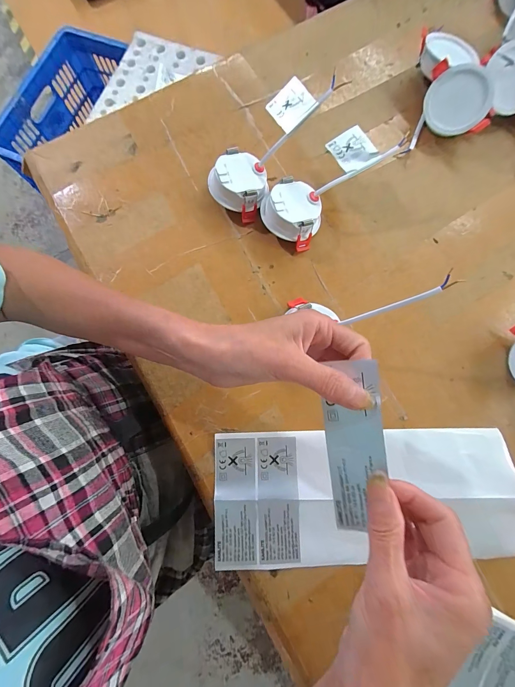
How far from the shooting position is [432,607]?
156 mm

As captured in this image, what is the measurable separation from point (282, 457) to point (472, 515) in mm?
186

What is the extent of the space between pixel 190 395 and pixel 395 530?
0.217 meters

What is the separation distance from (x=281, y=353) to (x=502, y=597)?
1.109 feet

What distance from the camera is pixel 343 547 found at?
0.286m

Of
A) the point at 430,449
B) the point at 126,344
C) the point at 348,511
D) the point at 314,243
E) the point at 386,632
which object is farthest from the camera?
the point at 314,243

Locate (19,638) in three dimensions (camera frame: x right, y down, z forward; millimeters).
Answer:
(-123, 153, 153)

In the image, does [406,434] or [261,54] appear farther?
[261,54]

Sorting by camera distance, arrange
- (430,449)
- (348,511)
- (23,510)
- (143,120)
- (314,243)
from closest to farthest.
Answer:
(23,510), (348,511), (430,449), (314,243), (143,120)

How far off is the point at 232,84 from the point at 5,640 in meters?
0.566

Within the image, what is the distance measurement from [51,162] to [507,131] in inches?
23.14

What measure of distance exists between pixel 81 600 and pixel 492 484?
13.85 inches

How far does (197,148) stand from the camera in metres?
0.381

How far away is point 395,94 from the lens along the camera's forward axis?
1.294 feet

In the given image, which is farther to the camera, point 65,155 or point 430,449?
point 65,155

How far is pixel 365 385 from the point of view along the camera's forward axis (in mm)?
192

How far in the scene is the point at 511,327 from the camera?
12.84 inches

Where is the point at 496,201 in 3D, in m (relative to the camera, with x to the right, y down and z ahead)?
(0.296, -0.176, 0.365)

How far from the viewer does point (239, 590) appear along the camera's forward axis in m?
0.985

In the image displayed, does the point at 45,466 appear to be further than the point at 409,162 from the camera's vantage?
No

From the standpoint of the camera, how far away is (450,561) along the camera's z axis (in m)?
0.165

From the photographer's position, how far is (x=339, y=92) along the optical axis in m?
0.394

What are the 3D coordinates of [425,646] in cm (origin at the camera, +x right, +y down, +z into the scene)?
(8.3, 15.0, 14.6)
